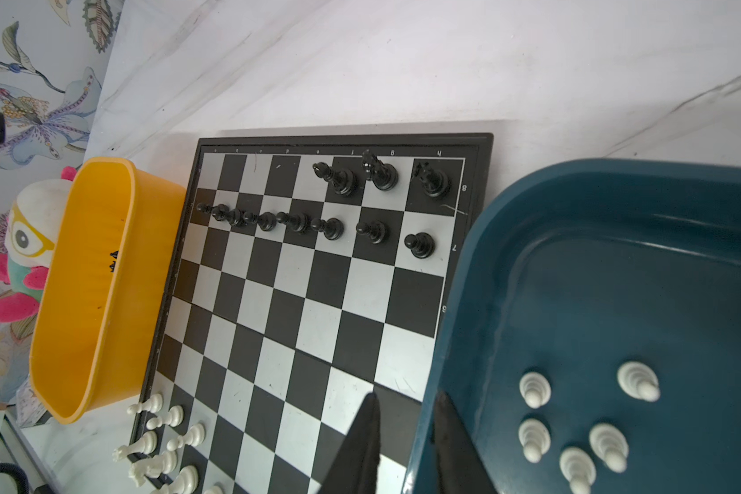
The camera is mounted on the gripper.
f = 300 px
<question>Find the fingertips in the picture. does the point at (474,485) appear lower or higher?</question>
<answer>lower</answer>
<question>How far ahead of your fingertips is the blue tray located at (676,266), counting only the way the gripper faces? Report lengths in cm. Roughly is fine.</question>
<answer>6</answer>
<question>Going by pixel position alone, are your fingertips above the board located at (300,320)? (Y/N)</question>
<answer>N</answer>
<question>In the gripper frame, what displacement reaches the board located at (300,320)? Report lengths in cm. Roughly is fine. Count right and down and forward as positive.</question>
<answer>[-8, 7, 12]</answer>
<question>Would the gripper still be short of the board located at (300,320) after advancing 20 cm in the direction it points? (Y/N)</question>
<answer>N</answer>
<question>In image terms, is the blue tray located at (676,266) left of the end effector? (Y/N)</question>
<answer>N</answer>
